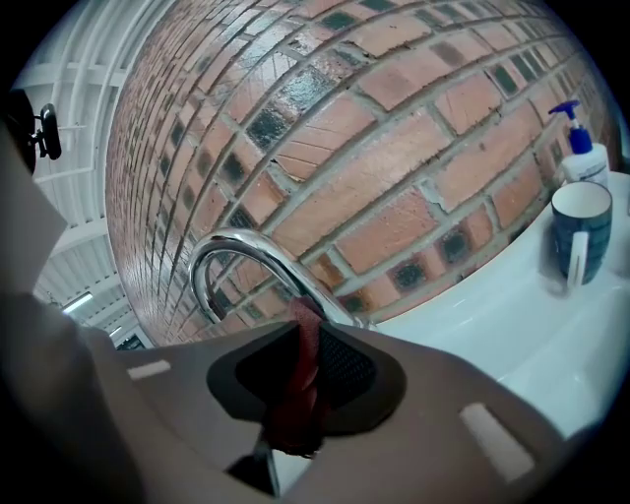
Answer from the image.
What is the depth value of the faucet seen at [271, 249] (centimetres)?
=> Roughly 10.9 centimetres.
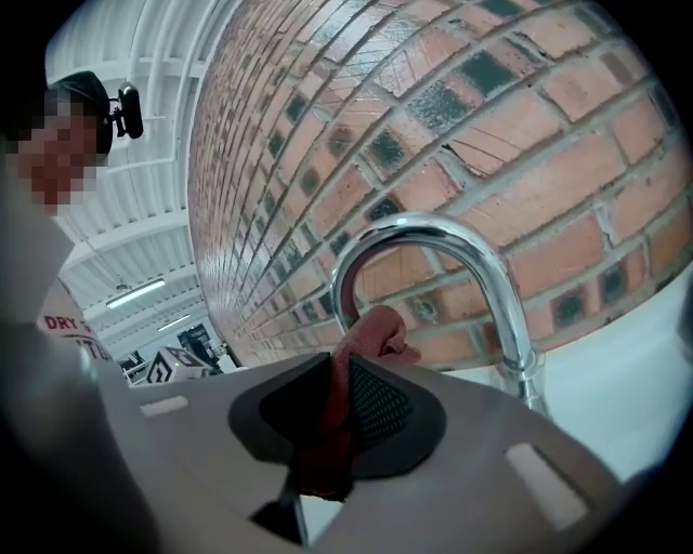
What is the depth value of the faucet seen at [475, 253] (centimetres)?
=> Roughly 8.0 centimetres.
